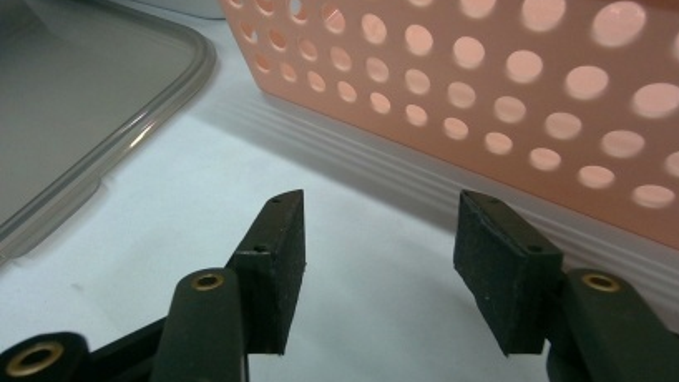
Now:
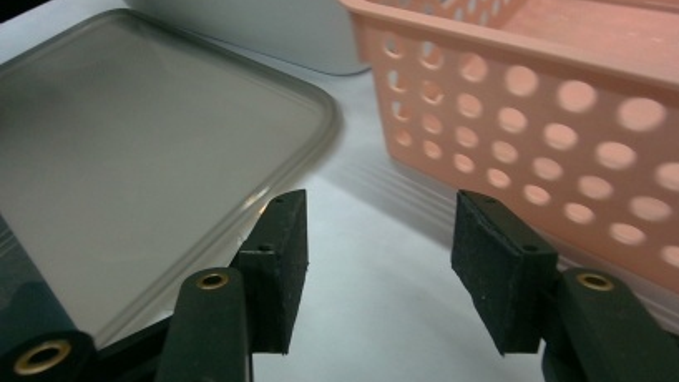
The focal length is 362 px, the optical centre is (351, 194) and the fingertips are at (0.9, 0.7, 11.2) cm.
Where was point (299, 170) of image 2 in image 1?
[168, 110]
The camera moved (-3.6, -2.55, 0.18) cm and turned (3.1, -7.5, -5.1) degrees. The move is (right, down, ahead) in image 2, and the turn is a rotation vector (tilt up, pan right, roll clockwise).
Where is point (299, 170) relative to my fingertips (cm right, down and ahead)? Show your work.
Same point in image 1: (168, 110)
Lens distortion: small
Corrected for the turn = (168, 110) rotated by (-3.1, 7.5, 5.1) degrees = (232, 121)
Disparity in x = 232 - 299 = -67 px
Pixels from centre = 232 - 351 = -119 px
Depth = (focal length * move right - pixels from centre * move ahead) / disparity = (362 * (-3.6) - (-119) * 0.18) / (-67) = (-1303.2 - (-21.42)) / (-67) = -1281.78 / (-67) = 19.1 cm
Right of the camera = (x - centre x) * depth / focal length = (299 - 351) * 19.1 / 362 = -2.7 cm
Down from the camera = (y - centre y) * depth / focal length = (170 - 194) * 19.1 / 362 = -1.3 cm
Offset = (right, down, depth) - fingertips = (-2.7, -1.3, 19.1) - (0.9, 0.7, 11.2) = (-3.6, -2.0, 7.9) cm
If I closed now, would that point be between the fingertips? no
